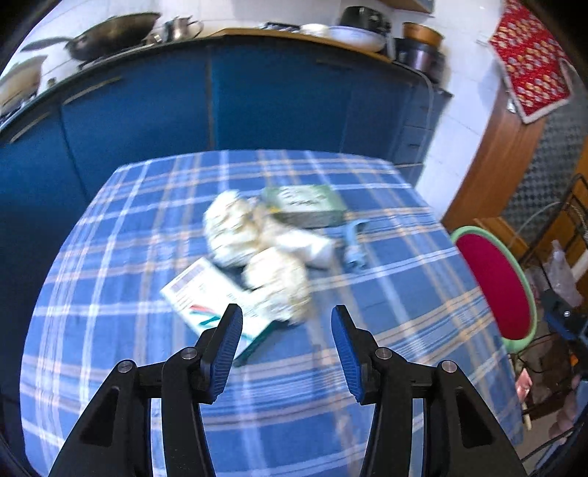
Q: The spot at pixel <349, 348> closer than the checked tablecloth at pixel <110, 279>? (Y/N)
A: Y
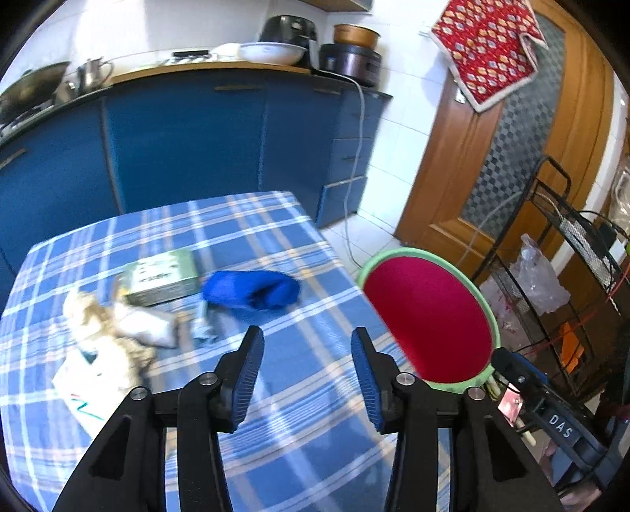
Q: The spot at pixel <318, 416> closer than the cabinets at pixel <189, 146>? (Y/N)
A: Y
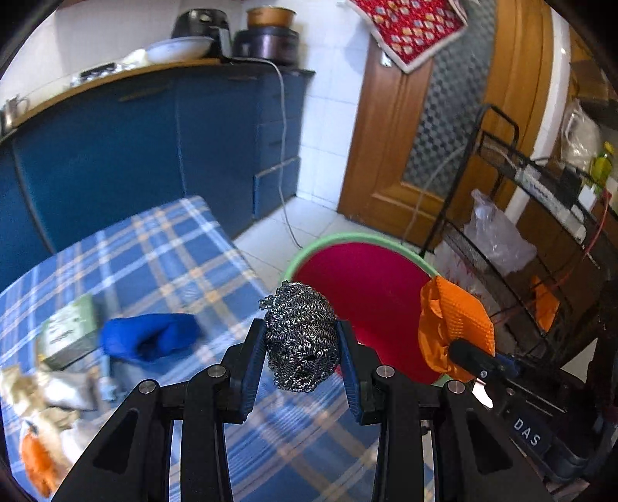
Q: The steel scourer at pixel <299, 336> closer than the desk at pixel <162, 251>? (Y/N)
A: Y
